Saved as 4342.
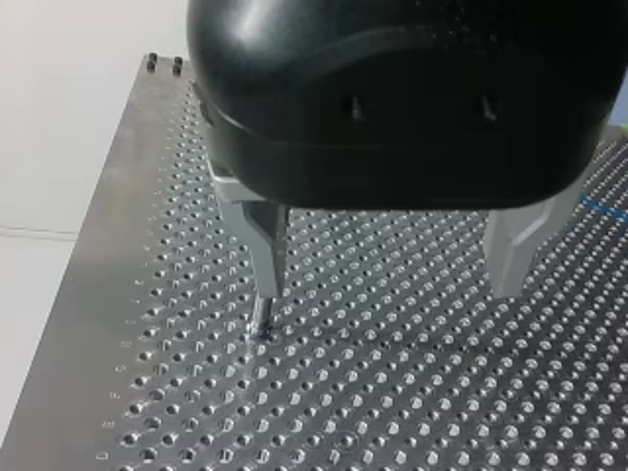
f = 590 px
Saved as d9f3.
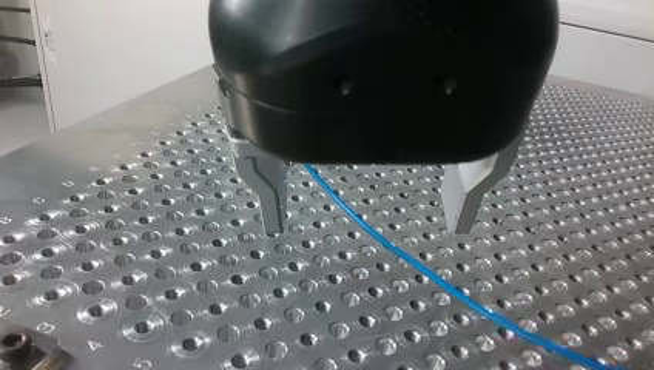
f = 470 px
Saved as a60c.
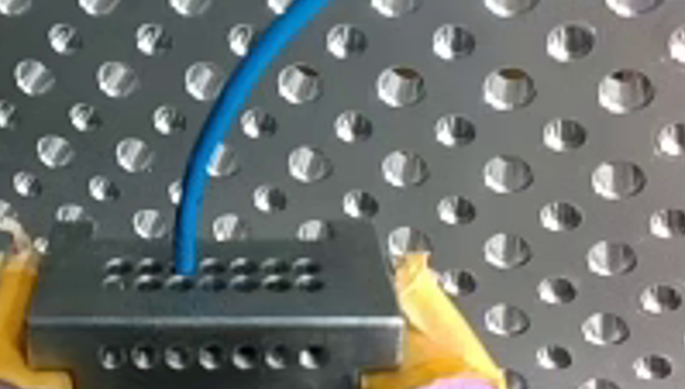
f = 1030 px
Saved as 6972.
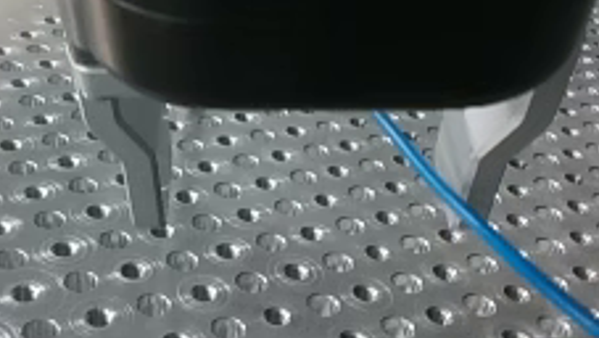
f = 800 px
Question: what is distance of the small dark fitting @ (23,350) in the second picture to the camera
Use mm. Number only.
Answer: 153

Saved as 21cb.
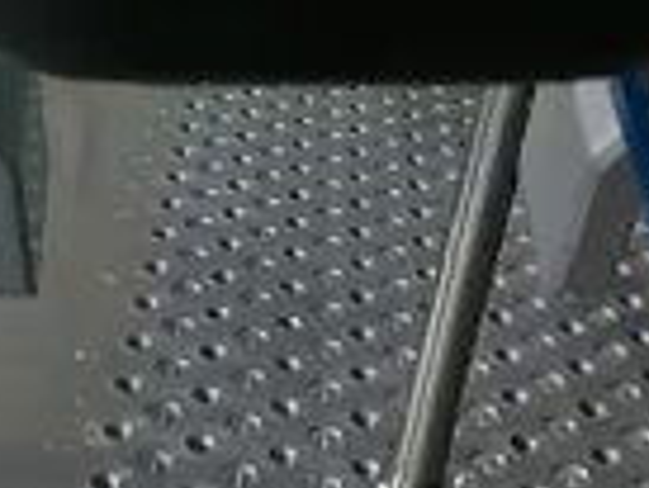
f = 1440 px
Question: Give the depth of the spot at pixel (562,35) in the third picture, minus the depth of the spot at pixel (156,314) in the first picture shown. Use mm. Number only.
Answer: -210

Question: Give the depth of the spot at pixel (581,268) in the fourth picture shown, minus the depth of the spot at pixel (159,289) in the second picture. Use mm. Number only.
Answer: 51

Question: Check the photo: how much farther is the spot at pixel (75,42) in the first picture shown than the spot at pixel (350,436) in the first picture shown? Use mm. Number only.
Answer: 850

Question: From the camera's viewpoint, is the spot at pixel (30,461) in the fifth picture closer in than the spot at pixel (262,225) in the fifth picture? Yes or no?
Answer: yes

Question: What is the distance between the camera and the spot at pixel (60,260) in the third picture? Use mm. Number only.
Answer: 120

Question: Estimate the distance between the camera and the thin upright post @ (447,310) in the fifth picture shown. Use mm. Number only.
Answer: 310

